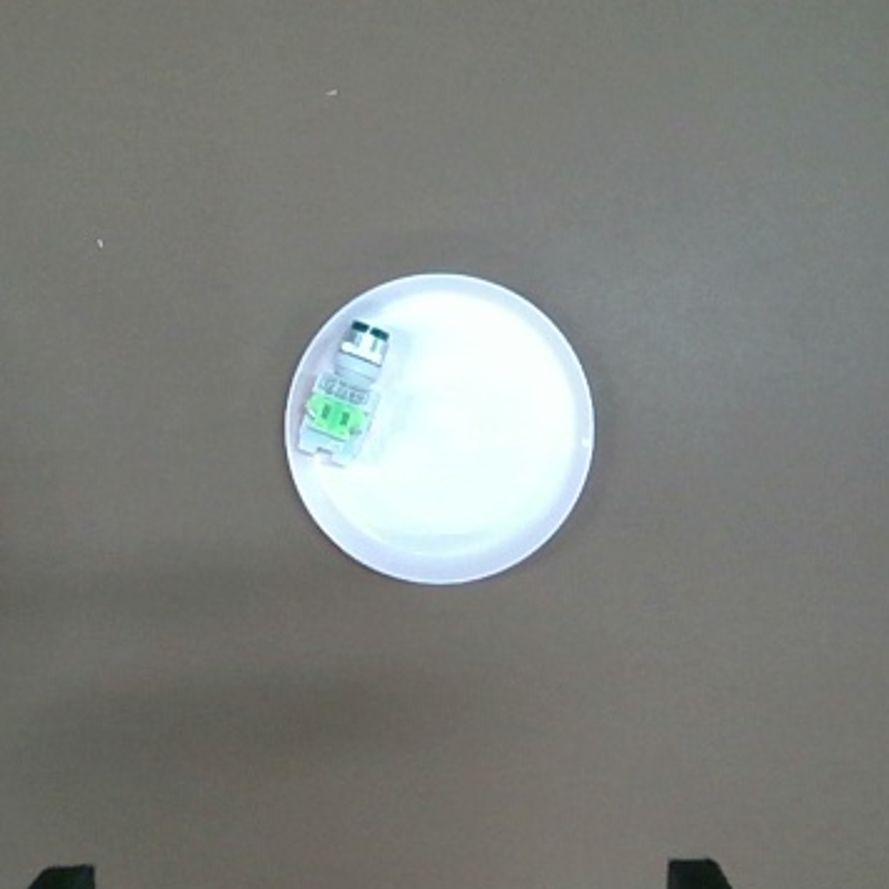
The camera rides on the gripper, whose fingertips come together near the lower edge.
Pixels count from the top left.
[request] In which lateral direction, left or right, does the plate at pixel [473, 463] sit relative to the gripper?
[reply] Right
[request] how far ahead along the gripper direction is the plate at pixel [473, 463]
Use millimeters.
[reply] ~434 mm
